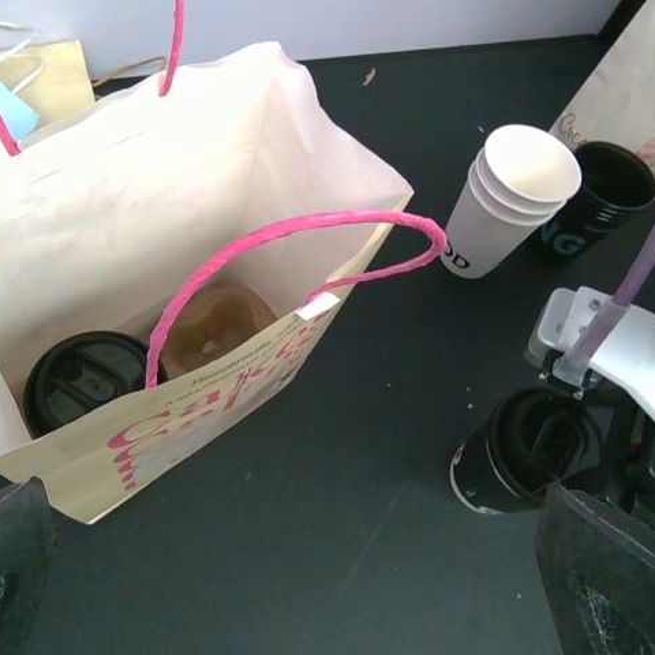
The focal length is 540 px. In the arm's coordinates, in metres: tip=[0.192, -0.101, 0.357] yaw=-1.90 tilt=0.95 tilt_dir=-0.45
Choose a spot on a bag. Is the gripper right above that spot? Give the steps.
Bag: pixel (128, 205)
Spot straight below the gripper: (225, 595)
Error right in the image ≈ -0.076 m
Error up in the image ≈ 0.195 m
Image right, in the arm's axes = (cos(yaw), sin(yaw)) = (cos(-1.90), sin(-1.90)) = (-0.323, -0.946)
Image up, in the arm's axes = (-sin(yaw), cos(yaw)) = (0.946, -0.323)
Move = error right × image right + error up × image up = -0.076 × (-0.323, -0.946) + 0.195 × (0.946, -0.323) = (0.209, 0.009) m
Target = tip + move = (0.192, -0.101) + (0.209, 0.009) = (0.401, -0.092) m
Distance to move = √(0.209² + 0.009²) = 0.209 m
Lined up (within 0.02 m)? 0.209 ≥ 0.02, so no
